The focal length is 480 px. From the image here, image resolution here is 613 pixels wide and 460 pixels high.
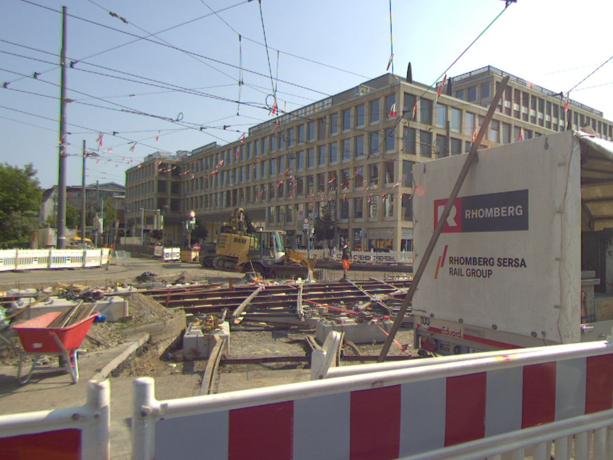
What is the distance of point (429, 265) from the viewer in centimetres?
521

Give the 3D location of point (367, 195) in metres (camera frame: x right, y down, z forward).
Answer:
(7.48, -4.03, 58.53)

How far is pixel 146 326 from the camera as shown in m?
8.71

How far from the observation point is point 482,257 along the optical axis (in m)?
4.55

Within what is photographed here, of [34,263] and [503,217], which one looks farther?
[34,263]

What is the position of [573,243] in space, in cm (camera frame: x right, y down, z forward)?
(296, 14, 508)

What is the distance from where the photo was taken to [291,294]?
15265 millimetres

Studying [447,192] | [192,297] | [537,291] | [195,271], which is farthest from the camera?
[195,271]

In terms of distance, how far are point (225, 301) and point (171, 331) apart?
15.4ft

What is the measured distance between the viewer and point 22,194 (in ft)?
177

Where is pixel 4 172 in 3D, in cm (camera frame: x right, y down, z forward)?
(-3091, -560, 5335)

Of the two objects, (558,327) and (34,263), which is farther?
(34,263)

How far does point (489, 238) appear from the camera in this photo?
4444 mm

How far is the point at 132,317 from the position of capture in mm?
8827

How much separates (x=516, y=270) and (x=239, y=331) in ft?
26.7

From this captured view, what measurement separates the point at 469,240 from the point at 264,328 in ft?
26.1

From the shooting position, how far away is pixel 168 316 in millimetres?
9447

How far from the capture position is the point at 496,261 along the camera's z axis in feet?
14.5

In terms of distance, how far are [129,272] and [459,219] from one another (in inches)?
950

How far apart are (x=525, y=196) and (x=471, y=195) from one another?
62 centimetres

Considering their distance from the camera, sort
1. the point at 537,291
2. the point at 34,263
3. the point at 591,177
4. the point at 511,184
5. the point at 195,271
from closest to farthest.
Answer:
the point at 537,291
the point at 511,184
the point at 591,177
the point at 34,263
the point at 195,271

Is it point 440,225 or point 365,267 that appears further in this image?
point 365,267

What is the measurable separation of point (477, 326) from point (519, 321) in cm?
54
